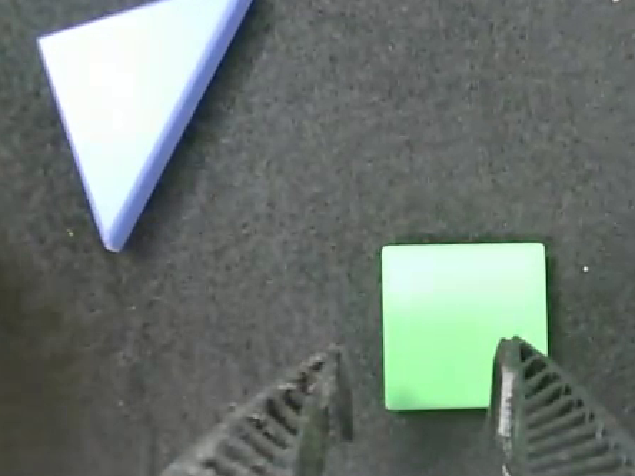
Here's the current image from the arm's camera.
**Suppose the image is rotated 180 degrees. Which of the purple-blue triangle at [132, 70] or the green square at [454, 298] would end up nearer the bottom edge?**
the purple-blue triangle

**Reading the image from its right edge, does the green square at [454, 298] come later than the purple-blue triangle at [132, 70]?**
no

**Sorting the purple-blue triangle at [132, 70] and the green square at [454, 298] by pixel row counted from the top, largest first, which ends up first in the list: the green square at [454, 298] or the purple-blue triangle at [132, 70]?**
the green square

**Suppose the purple-blue triangle at [132, 70] and the green square at [454, 298] swapped positions. From the camera's view, which side of the green square at [454, 298] would the purple-blue triangle at [132, 70] sit on, left or right?**
right

